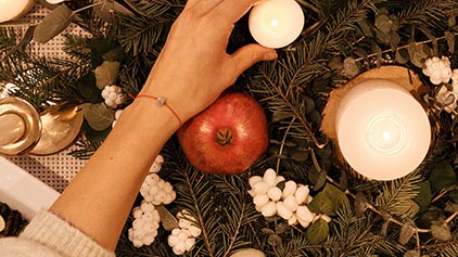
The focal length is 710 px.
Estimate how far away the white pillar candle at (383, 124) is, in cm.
71.9
